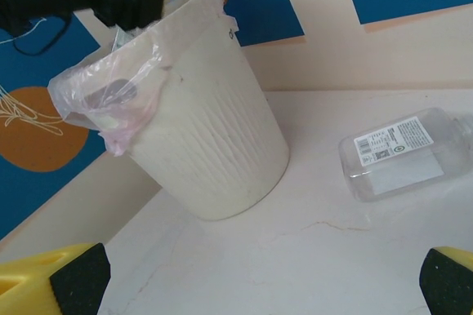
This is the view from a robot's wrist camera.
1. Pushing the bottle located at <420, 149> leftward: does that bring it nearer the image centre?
yes
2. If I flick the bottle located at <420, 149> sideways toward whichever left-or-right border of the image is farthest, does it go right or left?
left
